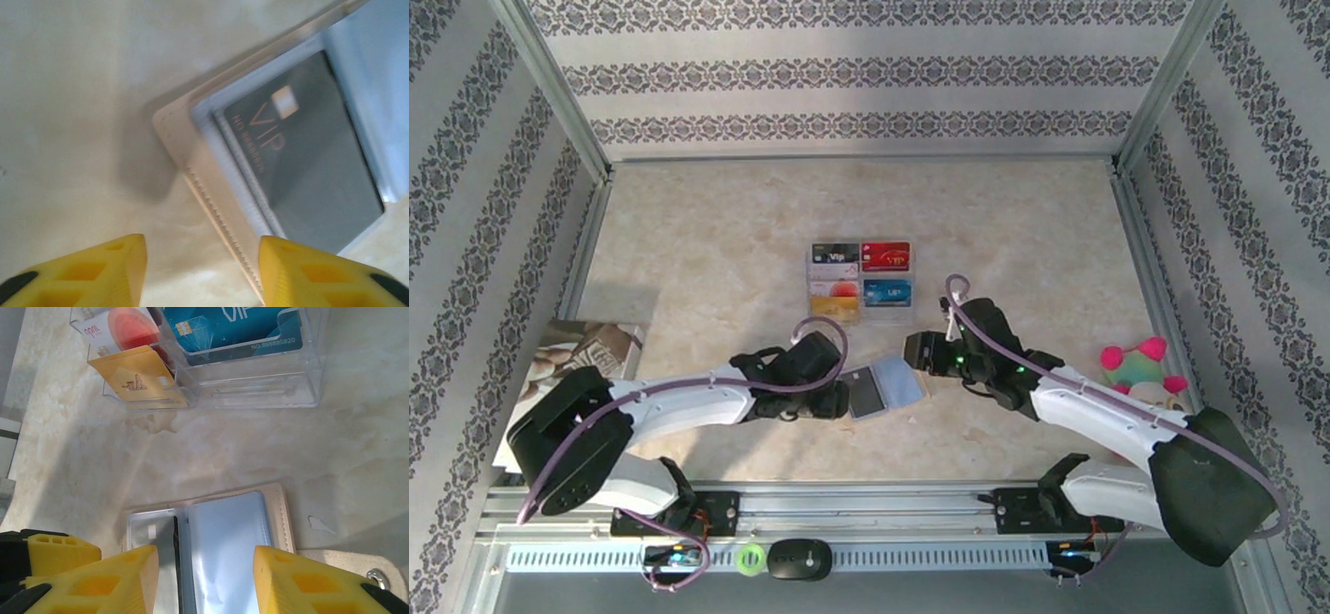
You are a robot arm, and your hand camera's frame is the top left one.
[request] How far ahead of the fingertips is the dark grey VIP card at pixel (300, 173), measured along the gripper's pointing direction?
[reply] 1.1 inches
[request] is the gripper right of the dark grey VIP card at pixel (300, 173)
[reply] no
